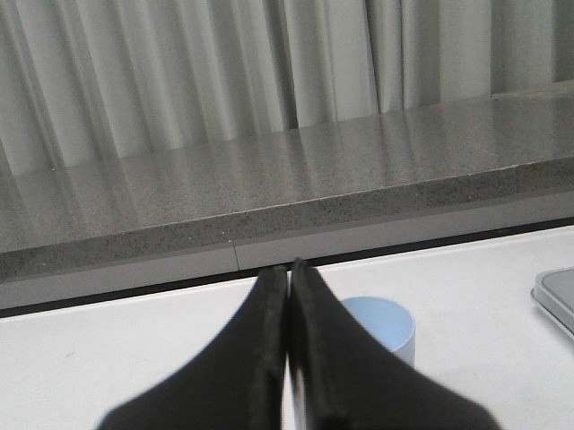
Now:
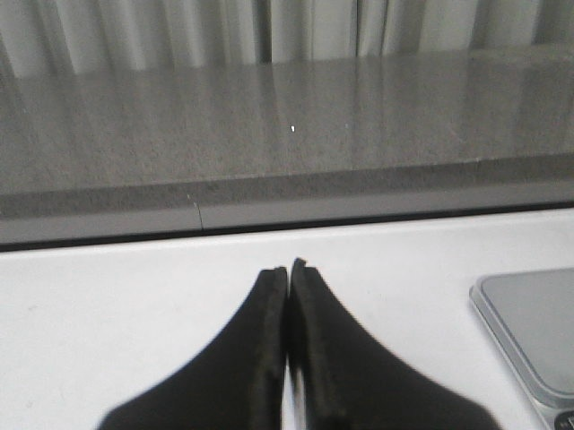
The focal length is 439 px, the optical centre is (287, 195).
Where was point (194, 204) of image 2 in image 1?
[229, 242]
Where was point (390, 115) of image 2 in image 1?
[418, 146]
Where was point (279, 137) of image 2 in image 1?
[309, 175]
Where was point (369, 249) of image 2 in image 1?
[413, 270]
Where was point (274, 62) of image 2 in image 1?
[301, 127]
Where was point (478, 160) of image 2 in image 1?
[515, 167]
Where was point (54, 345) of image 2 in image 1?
[90, 385]
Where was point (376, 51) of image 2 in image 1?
[398, 107]
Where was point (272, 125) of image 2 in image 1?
[301, 168]
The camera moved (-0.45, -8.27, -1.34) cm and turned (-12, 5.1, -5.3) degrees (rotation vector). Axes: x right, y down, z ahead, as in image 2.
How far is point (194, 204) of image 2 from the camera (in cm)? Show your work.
Same point in image 1: (229, 242)
Lens distortion: small
With the camera's turn undone = (229, 242) rotated by (12, -5.1, 5.3) degrees = (189, 142)
Parallax in y = 142 - 204 = -62 px
Pixels from centre = 142 - 195 = -53 px
Depth = (focal length * move down - pixels from centre * move ahead) / parallax = (439 * (-8.27) - (-53) * (-1.34)) / (-62) = (-3630.53 - 71.02) / (-62) = -3701.55 / (-62) = 59.7 cm
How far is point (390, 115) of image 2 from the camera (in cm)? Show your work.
Same point in image 1: (418, 146)
Lens distortion: small
With the camera's turn undone = (418, 146) rotated by (12, -5.1, 5.3) degrees = (389, 63)
Parallax in y = 63 - 115 = -52 px
Pixels from centre = 63 - 195 = -132 px
Depth = (focal length * move down - pixels from centre * move ahead) / parallax = (439 * (-8.27) - (-132) * (-1.34)) / (-52) = (-3630.53 - 176.88) / (-52) = -3807.41 / (-52) = 73.2 cm
